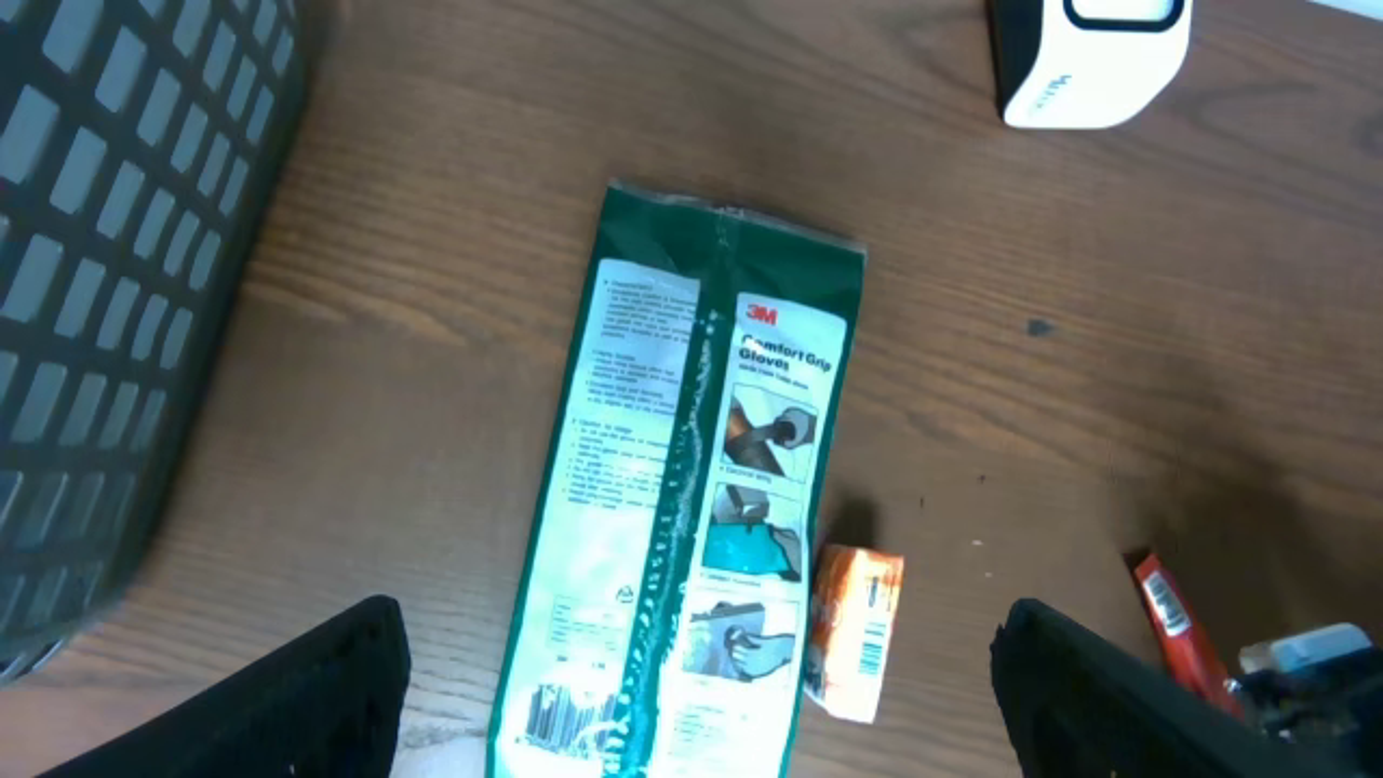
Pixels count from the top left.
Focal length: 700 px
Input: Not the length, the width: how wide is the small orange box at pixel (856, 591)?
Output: 36 mm.
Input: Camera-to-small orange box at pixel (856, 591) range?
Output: 321 mm.
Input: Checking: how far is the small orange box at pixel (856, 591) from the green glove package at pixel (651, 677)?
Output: 100 mm.
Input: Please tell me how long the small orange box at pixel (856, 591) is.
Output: 74 mm.
